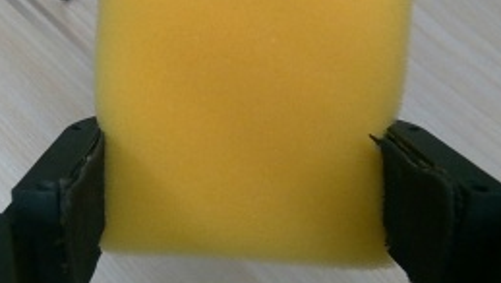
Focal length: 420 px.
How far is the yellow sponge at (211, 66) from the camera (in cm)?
9.3
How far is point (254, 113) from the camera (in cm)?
9.2
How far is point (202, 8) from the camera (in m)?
0.090
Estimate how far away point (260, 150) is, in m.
0.092
